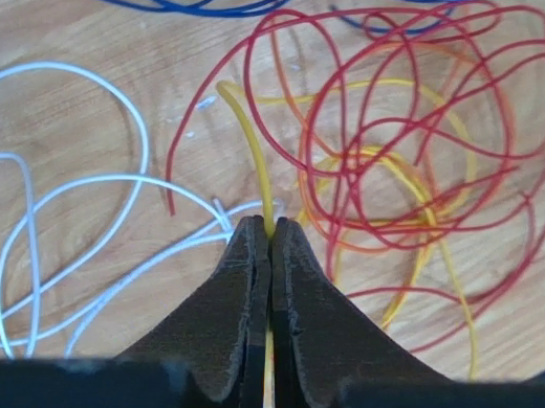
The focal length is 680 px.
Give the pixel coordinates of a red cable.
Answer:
[398,106]

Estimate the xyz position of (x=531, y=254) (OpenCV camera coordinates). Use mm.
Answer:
(128, 25, 337)

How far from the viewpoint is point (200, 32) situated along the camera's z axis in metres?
0.25

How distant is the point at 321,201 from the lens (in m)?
0.29

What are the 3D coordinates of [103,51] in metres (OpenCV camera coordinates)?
(-0.061, -0.055, 0.242)

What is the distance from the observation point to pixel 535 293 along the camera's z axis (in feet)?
1.15

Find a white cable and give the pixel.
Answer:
(142, 138)

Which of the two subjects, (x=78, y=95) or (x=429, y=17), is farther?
(x=429, y=17)

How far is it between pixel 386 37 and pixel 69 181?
5.41 inches

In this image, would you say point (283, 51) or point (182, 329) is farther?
point (283, 51)

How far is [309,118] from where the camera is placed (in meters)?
0.28

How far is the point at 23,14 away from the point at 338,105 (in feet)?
0.41

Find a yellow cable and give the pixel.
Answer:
(258, 154)

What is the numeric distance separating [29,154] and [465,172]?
0.19 m

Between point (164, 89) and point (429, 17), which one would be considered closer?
point (164, 89)

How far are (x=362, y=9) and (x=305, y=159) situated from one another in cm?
6.5

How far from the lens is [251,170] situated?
277 mm

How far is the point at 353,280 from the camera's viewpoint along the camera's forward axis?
31.2 cm

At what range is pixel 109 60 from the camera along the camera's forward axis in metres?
0.24

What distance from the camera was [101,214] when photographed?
0.26 meters
